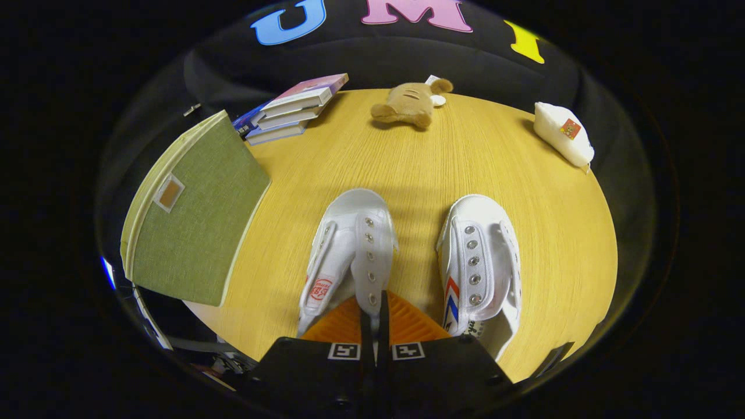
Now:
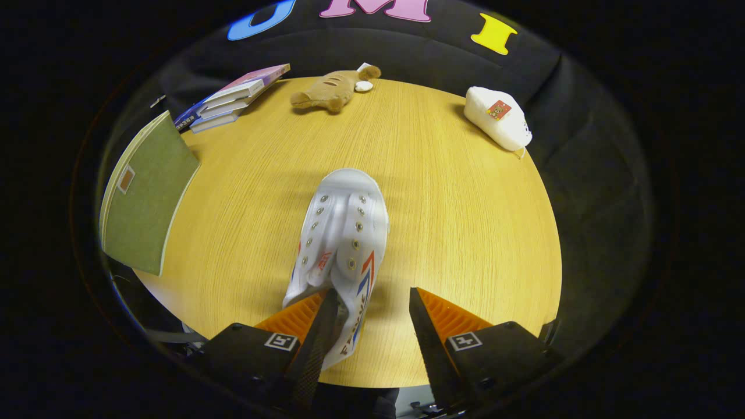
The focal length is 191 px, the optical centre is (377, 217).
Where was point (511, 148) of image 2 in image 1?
[579, 164]
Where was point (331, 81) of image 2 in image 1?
[411, 93]
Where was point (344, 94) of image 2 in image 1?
[429, 109]
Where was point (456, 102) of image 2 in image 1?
[522, 117]
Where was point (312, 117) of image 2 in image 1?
[399, 133]
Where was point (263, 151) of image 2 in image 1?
[355, 168]
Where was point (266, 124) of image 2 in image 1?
[346, 139]
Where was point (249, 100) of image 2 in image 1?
[319, 110]
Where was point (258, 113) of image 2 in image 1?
[329, 126]
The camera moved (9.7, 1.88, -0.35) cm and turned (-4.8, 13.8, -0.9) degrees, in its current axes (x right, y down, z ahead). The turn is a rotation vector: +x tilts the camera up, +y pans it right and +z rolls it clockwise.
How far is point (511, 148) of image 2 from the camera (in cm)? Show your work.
In image 1: (579, 164)
Lens distortion: too large to triangulate
Depth by eye ≈ 31.8 cm
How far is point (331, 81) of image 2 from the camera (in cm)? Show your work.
In image 1: (411, 93)
Lens distortion: too large to triangulate
Depth by eye ≈ 29.4 cm
